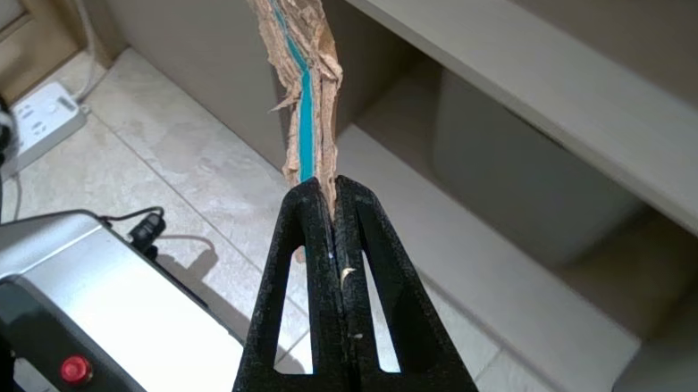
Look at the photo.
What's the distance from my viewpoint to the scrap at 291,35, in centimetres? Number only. 14.2
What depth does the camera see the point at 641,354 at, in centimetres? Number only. 72.3
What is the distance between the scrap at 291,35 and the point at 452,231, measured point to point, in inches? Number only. 27.7
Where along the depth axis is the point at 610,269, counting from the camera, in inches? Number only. 31.5
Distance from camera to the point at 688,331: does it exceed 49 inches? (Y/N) N.
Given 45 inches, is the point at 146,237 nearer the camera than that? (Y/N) Y.
